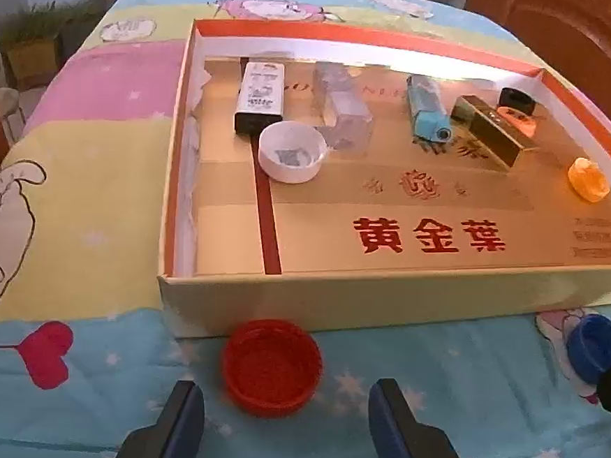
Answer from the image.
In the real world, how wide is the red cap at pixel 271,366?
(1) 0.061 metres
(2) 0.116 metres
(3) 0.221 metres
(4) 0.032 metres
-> 4
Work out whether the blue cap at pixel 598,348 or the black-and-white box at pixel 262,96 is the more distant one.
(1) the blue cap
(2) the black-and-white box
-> 2
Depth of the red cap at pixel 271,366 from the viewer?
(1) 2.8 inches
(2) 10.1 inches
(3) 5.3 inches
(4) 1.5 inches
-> 3
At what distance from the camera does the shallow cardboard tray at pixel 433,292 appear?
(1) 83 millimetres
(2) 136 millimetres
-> 2
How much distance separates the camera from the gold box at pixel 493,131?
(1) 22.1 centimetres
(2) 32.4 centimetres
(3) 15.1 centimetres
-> 1
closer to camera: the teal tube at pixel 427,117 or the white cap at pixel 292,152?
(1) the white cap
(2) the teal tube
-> 1
